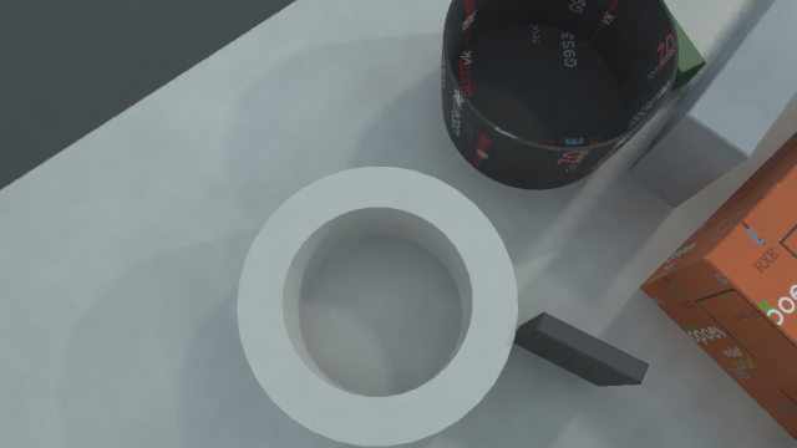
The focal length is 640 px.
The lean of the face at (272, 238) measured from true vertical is 90 deg.
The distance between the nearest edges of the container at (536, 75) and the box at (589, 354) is 64mm.
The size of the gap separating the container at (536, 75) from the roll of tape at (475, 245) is 26mm.
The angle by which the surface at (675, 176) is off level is 90 deg.
